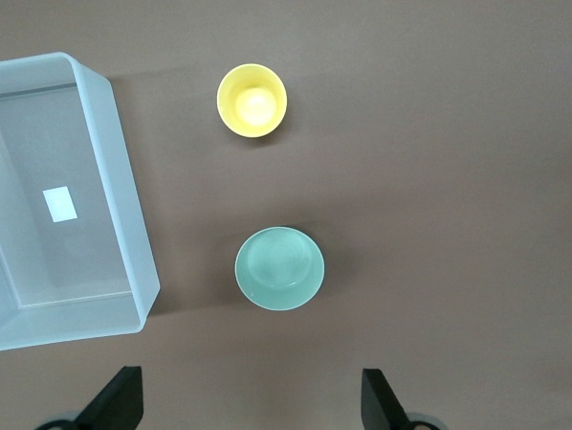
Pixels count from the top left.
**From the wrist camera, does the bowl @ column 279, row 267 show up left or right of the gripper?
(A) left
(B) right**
B

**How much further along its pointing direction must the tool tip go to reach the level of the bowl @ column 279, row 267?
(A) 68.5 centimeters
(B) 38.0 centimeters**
B

